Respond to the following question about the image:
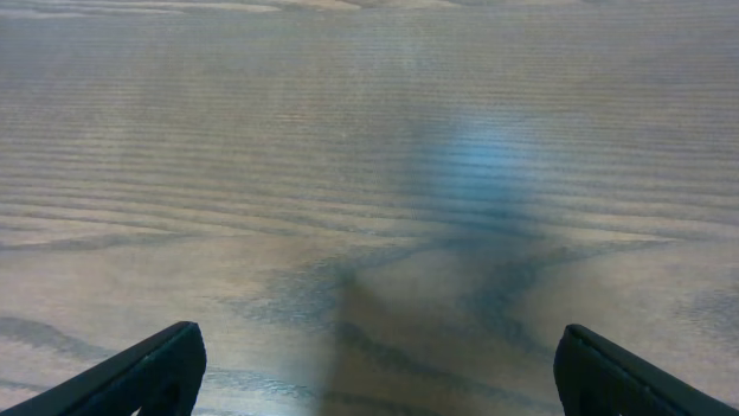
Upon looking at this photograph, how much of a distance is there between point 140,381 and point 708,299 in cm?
23.4

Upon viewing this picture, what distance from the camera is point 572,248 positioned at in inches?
7.77

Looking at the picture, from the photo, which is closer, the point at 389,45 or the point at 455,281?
the point at 455,281

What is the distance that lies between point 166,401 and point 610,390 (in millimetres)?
91

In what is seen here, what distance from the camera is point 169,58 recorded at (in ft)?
0.92

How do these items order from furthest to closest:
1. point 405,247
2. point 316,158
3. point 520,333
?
point 316,158 > point 405,247 > point 520,333

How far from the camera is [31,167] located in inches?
9.73

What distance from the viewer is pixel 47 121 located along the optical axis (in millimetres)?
263

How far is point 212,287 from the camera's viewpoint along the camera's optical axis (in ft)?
0.67

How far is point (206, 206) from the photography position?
22.5 cm

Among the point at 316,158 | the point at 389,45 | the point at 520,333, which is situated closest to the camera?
the point at 520,333

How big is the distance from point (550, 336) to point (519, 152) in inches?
4.05

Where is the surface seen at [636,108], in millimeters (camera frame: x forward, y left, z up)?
(230, -163, 61)

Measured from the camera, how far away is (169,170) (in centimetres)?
23.8

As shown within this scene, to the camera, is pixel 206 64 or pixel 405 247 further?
pixel 206 64

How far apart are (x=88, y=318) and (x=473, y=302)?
20.0 cm

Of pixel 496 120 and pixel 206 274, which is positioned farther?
pixel 496 120

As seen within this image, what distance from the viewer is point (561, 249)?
19.7cm

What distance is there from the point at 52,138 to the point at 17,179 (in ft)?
0.11

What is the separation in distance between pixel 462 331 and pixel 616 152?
0.454ft

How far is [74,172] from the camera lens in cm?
24.3

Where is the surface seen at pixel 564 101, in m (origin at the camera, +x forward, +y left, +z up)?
(0.236, -0.121, 0.066)

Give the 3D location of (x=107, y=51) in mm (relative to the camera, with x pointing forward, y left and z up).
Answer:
(288, 196, 117)
